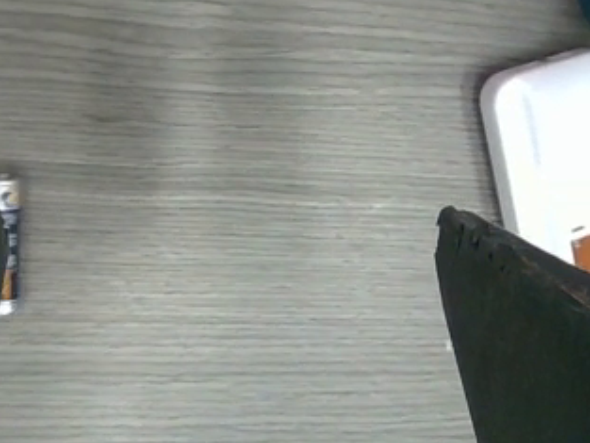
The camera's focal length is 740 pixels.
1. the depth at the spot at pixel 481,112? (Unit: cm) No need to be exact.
26 cm
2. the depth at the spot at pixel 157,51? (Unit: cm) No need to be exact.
23 cm
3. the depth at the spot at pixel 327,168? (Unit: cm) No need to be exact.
25 cm
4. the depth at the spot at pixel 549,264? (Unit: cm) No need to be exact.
11 cm
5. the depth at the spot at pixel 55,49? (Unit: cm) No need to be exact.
22 cm
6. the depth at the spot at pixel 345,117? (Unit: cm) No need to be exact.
25 cm
